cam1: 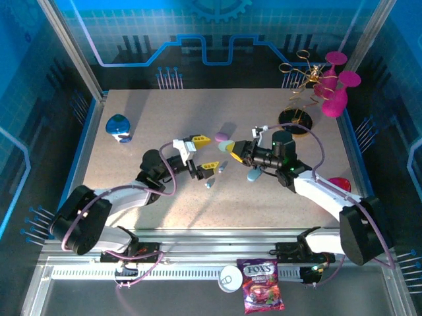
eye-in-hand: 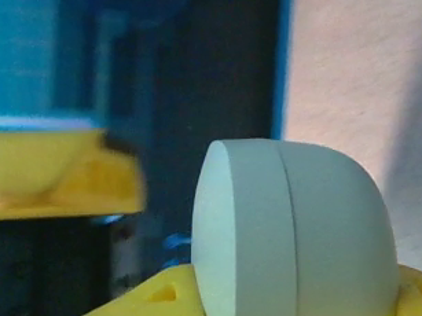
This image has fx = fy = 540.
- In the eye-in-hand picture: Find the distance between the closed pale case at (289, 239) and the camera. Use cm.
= 7
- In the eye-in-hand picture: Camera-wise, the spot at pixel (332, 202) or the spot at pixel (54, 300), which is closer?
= spot at pixel (332, 202)
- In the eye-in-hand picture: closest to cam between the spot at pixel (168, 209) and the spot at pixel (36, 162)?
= spot at pixel (36, 162)
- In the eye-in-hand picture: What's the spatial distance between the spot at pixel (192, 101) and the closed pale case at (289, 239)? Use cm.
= 69
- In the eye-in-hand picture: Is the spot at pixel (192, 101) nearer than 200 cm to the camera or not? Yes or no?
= yes
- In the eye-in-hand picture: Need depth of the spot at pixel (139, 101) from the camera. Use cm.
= 75
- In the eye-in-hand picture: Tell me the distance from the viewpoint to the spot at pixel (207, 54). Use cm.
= 75
